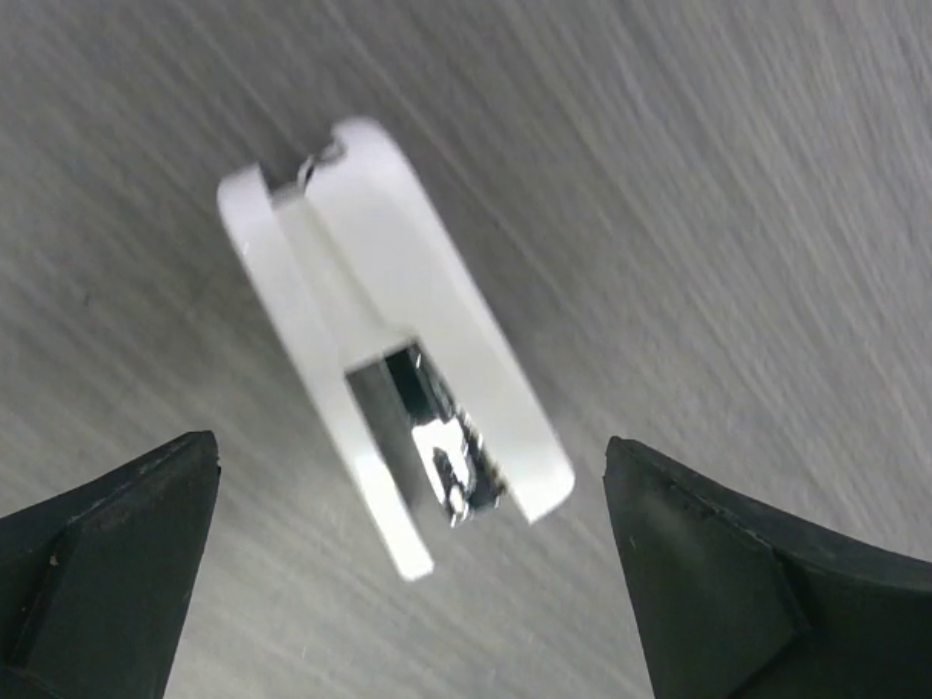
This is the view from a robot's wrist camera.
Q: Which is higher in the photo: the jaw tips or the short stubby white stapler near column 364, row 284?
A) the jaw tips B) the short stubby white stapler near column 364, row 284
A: B) the short stubby white stapler near column 364, row 284
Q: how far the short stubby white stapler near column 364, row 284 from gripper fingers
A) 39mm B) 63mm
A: A) 39mm
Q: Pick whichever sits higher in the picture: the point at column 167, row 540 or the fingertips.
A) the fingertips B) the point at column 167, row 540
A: A) the fingertips
